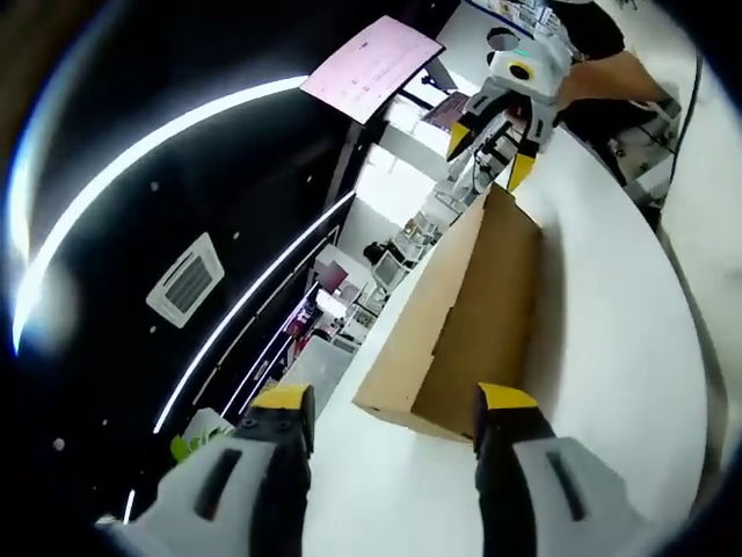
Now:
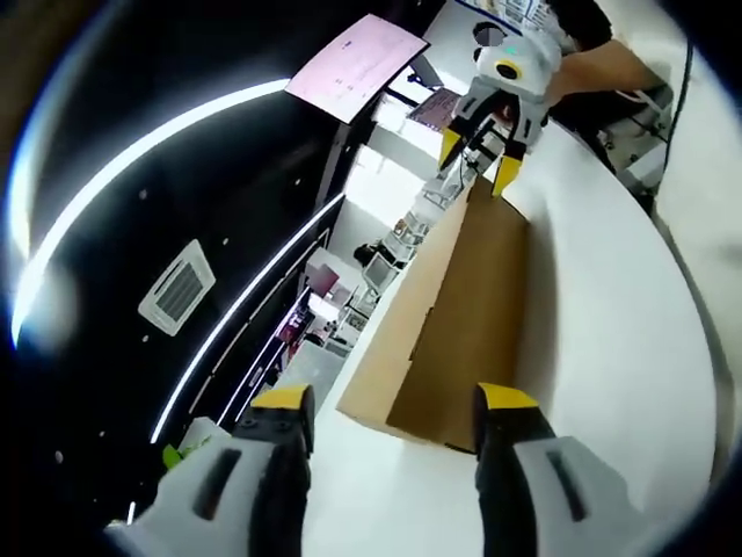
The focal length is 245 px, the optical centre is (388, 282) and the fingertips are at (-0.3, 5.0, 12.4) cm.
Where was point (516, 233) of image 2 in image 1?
[529, 240]
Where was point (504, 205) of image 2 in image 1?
[519, 213]
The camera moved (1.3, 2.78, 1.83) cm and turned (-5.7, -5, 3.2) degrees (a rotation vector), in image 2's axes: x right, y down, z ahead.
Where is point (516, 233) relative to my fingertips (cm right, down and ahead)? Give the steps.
Match in image 1: (529, 240)
Lens distortion: too large to triangulate
Depth ≈ 26.6 cm
Right of the camera ≈ 15.7 cm
Down from the camera ≈ -5.9 cm
Offset = (right, down, depth) - fingertips = (15.7, -5.9, 26.6) - (-0.3, 5.0, 12.4) = (16.0, -10.9, 14.2) cm
Between the fingers? no
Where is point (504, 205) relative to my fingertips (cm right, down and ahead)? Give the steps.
Match in image 1: (519, 213)
Lens distortion: too large to triangulate
Depth ≈ 28.0 cm
Right of the camera ≈ 15.1 cm
Down from the camera ≈ -9.8 cm
Offset = (right, down, depth) - fingertips = (15.1, -9.8, 28.0) - (-0.3, 5.0, 12.4) = (15.4, -14.8, 15.6) cm
Between the fingers? no
